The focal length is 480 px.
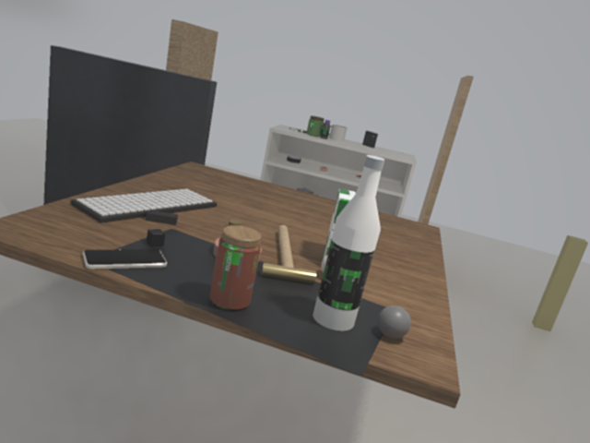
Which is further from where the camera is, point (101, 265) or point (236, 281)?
point (101, 265)

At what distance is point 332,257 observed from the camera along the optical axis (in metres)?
0.810

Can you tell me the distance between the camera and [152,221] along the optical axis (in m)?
1.138

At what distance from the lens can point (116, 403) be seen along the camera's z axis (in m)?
1.774

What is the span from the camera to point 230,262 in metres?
0.788

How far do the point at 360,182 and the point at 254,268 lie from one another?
0.751ft

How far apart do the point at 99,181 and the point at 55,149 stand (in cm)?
29.5

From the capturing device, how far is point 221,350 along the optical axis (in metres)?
2.232

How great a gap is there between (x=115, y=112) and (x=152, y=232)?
62.47 inches

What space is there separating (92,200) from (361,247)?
701 mm

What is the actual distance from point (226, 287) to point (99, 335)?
5.238ft

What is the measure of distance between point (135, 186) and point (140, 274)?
56.0 cm

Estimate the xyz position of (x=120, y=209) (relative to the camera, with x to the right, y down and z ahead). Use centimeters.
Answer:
(-41.5, -2.7, 112.6)

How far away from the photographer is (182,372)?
6.638 ft

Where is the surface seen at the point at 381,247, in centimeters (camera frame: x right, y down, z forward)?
(23.5, 7.2, 130.6)

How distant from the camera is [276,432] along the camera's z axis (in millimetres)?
1809

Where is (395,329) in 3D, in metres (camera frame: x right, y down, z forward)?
(0.170, 0.185, 0.817)

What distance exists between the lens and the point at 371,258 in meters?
0.809

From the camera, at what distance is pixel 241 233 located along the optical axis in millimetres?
801
